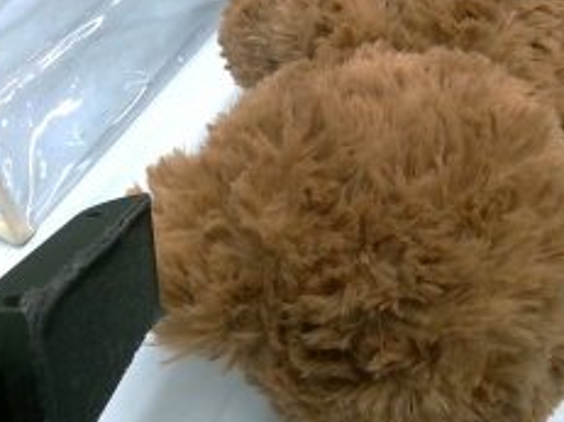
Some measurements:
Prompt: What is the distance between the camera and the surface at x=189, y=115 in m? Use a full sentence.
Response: The surface at x=189, y=115 has a depth from the camera of 0.323 m.

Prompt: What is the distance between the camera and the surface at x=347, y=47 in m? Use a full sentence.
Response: The surface at x=347, y=47 has a depth from the camera of 0.180 m.

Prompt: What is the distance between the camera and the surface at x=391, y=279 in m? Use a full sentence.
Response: The surface at x=391, y=279 has a depth from the camera of 0.120 m.

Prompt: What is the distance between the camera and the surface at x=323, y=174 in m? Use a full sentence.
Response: The surface at x=323, y=174 has a depth from the camera of 0.131 m.

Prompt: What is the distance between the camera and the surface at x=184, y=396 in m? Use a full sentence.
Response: The surface at x=184, y=396 has a depth from the camera of 0.223 m.

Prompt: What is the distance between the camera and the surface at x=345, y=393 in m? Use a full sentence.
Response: The surface at x=345, y=393 has a depth from the camera of 0.131 m.

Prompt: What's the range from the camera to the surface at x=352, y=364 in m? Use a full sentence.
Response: From the lens, the surface at x=352, y=364 is about 0.129 m away.

